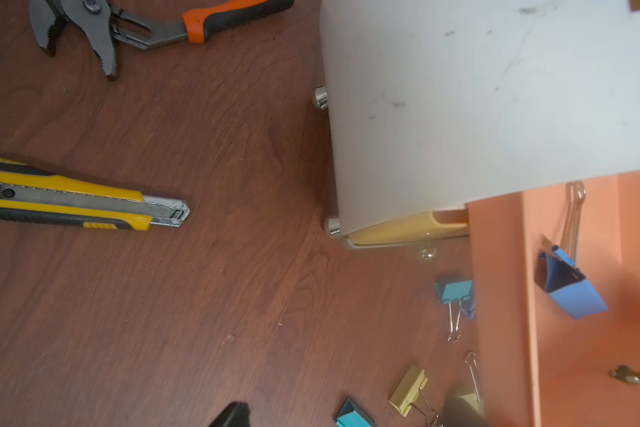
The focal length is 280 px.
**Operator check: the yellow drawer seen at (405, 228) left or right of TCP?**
right

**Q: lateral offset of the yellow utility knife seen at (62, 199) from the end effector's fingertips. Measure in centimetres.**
left 19.4 centimetres

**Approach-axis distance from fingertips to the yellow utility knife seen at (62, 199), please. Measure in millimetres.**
122 millimetres

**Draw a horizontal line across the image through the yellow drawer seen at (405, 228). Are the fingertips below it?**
yes

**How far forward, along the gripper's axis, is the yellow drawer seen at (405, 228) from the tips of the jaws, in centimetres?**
7.7 centimetres

